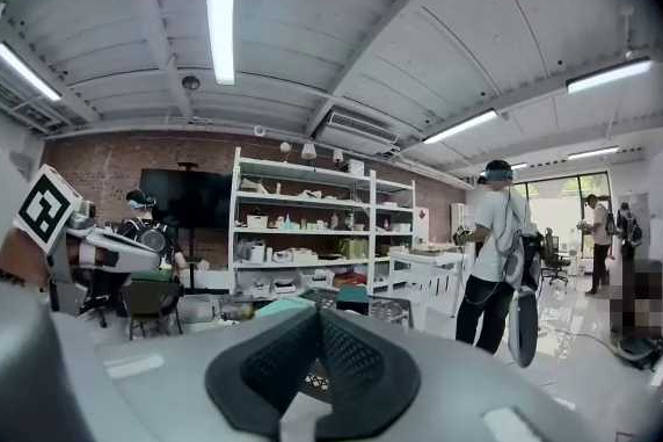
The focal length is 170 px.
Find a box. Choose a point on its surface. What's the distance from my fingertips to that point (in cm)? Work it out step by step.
Where the fingertips would meet: at (308, 306), depth: about 10.7 cm
Box: at (351, 299), depth: about 78.2 cm
Ahead = object depth - fingertip depth = 78.2 - 10.7 = 67.5 cm
Right of the fingertips: about 16.2 cm
Down from the fingertips: about 30.5 cm
Total distance = sqrt(ahead^2 + right^2 + down^2) = sqrt(67.5^2 + 16.2^2 + 30.5^2) = 75.8 cm
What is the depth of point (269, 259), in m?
2.115
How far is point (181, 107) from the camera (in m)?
1.955
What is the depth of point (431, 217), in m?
4.069
